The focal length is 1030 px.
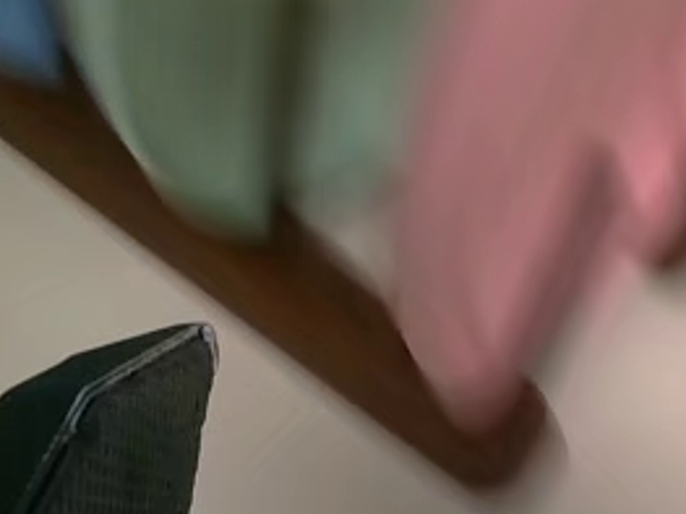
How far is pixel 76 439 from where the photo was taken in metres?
0.074

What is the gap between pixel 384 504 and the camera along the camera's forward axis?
0.234 m

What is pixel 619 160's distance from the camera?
0.191 metres

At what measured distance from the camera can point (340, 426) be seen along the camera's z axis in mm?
247

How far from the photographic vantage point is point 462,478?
239mm

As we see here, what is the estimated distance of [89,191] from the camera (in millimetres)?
280

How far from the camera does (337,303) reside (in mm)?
255

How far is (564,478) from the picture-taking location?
0.787ft
